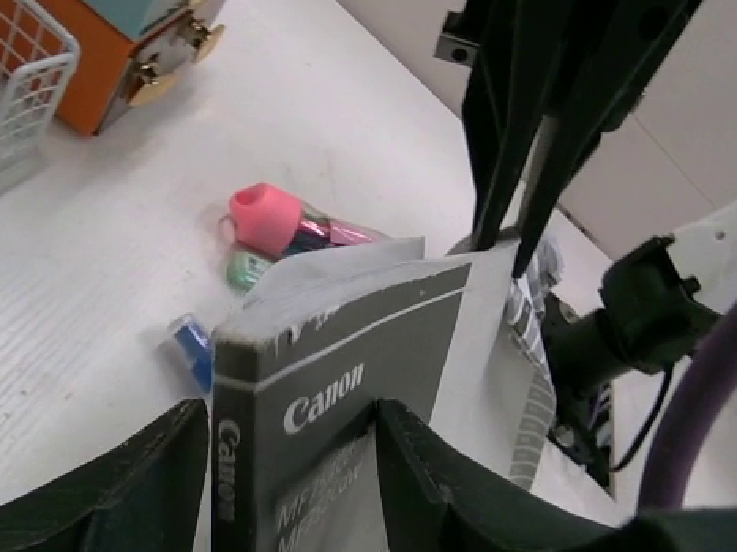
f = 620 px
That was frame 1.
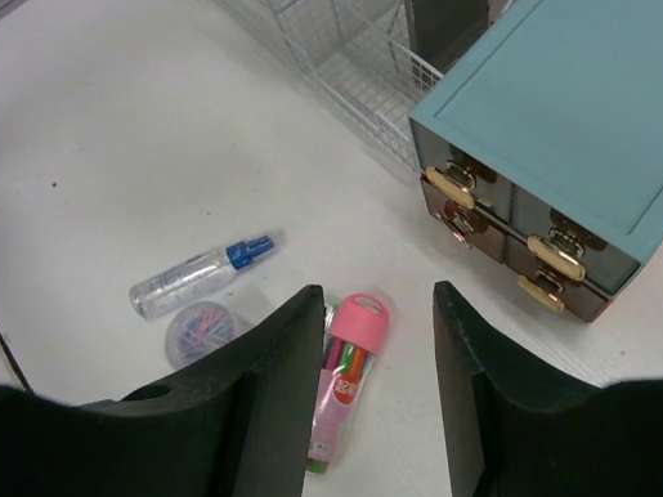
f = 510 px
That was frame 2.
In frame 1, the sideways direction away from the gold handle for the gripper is right.
